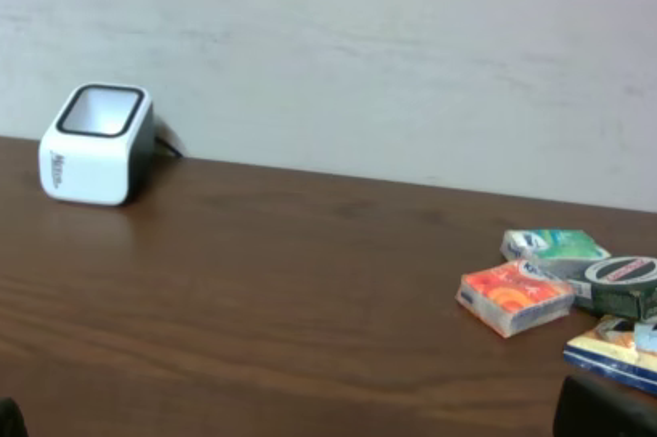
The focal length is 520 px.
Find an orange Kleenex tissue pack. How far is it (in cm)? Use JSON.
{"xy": [514, 296], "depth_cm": 38.0}
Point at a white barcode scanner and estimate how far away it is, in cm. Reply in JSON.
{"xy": [97, 147], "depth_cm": 48.1}
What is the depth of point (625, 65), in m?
0.520
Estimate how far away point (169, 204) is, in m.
0.525
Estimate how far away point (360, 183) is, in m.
0.603
